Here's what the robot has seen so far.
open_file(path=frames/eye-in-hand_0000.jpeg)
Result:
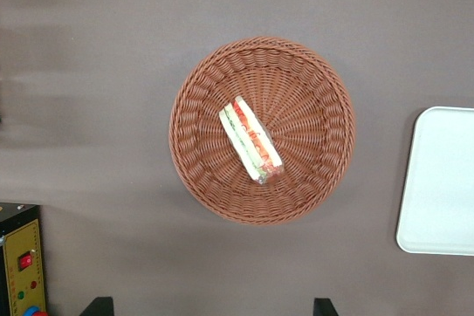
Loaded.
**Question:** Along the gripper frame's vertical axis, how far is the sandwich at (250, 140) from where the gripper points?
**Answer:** Aligning the fingers with the sandwich at (250, 140), as seen in the wrist camera, takes a vertical move of 7.6 cm up.

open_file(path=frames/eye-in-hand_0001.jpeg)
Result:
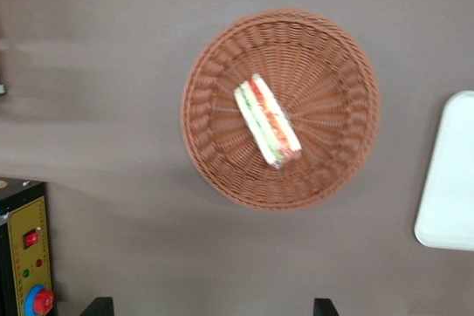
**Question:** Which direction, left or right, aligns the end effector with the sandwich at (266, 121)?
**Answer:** To center on the sandwich at (266, 121), the arm must translate right.

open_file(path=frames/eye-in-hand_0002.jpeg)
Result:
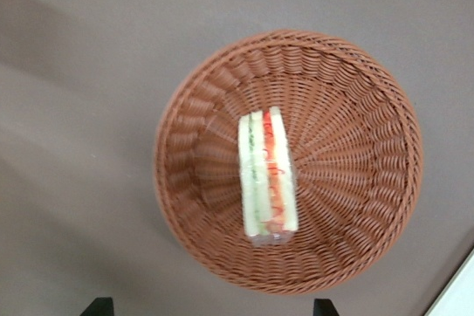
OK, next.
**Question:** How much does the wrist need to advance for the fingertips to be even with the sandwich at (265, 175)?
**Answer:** The forward distance from the fingertips along the tool axis to the sandwich at (265, 175) is 17.7 cm.

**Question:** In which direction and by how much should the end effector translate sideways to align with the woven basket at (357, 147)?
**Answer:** The left/right gap between the gripper fingers and the woven basket at (357, 147) measures 15.0 cm to the right.

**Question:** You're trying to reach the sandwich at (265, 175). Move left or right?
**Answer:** Aligning the TCP with the sandwich at (265, 175) requires a shift to the right.

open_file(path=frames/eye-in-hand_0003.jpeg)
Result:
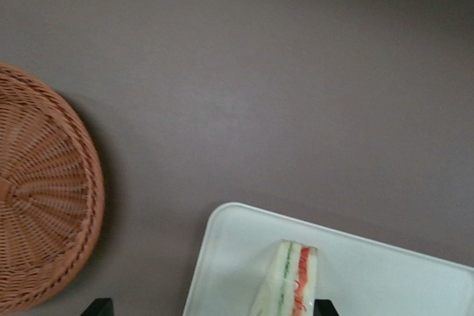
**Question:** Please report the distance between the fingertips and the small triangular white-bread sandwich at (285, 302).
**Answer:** The small triangular white-bread sandwich at (285, 302) lies roughly 23.5 cm from the fingertips.

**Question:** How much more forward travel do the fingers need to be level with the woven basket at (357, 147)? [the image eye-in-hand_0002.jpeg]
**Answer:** Moving straight along its axis, the tool tip reaches the level of the woven basket at (357, 147) after 24.7 cm.

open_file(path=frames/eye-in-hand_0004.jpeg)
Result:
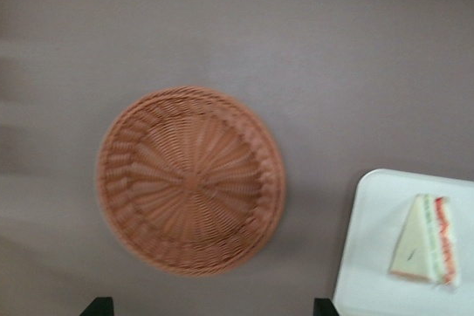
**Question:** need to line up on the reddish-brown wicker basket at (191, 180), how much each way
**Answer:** Pointing the fingers straight at the reddish-brown wicker basket at (191, 180) calls for a shift of 6.7 cm to the left and 1.1 cm up.

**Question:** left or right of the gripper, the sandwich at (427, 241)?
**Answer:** To bring the tool in line with the sandwich at (427, 241), nudge it right.

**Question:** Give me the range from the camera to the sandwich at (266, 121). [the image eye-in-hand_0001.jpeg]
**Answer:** The z-distance from the camera to the sandwich at (266, 121) is 46.5 cm.

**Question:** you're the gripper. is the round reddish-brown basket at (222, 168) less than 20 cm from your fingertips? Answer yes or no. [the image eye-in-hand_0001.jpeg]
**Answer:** no

